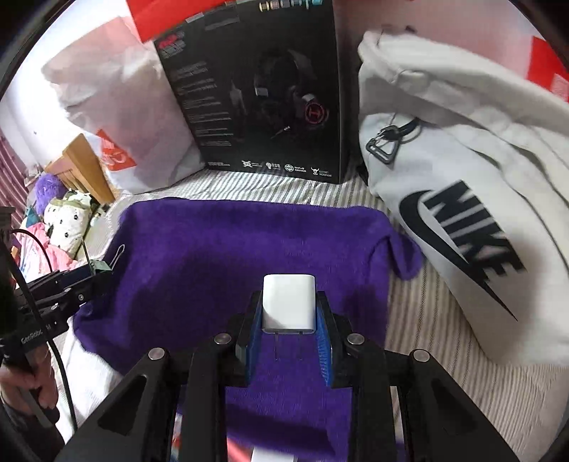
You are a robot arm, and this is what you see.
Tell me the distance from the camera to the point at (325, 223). 19.8cm.
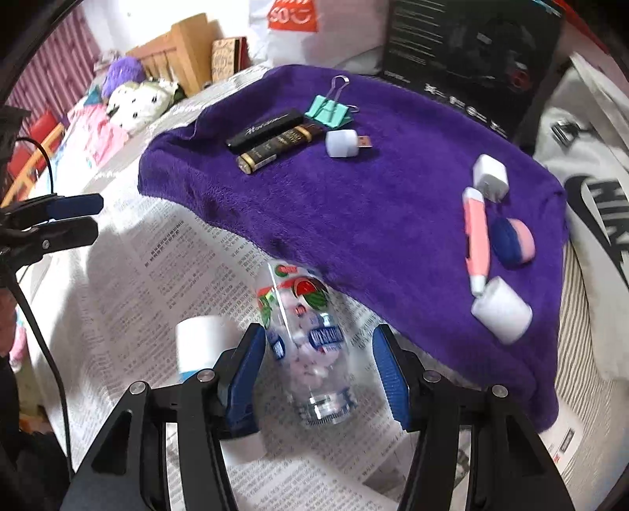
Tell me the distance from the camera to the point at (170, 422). 6.0cm.
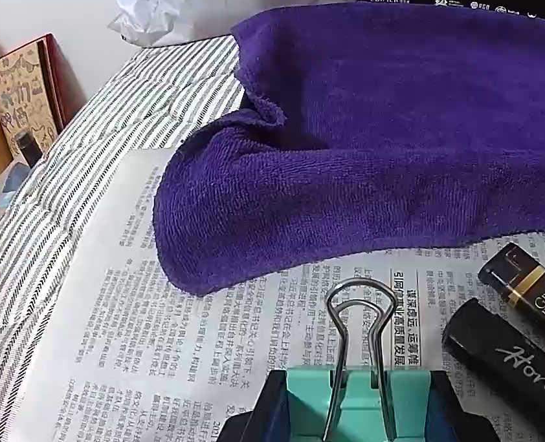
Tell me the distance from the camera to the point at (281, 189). 13.9cm.
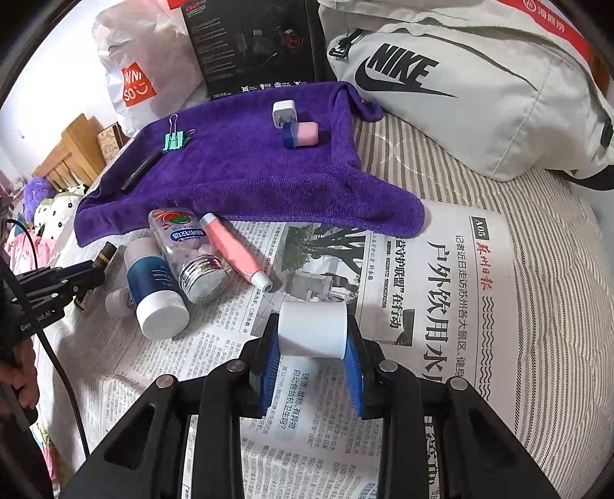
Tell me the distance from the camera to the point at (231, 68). 28.6cm.
